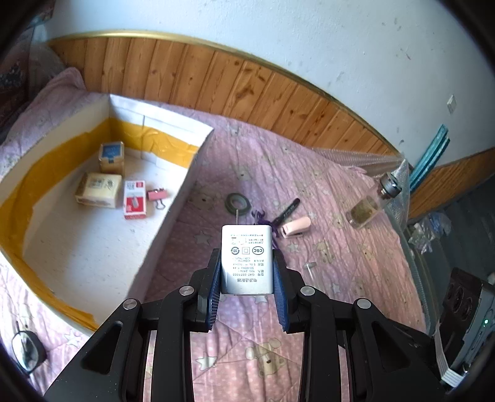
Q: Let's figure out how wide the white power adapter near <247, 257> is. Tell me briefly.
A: Close to 3 cm.
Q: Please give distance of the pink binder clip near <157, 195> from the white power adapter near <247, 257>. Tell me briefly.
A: Just about 25 cm.
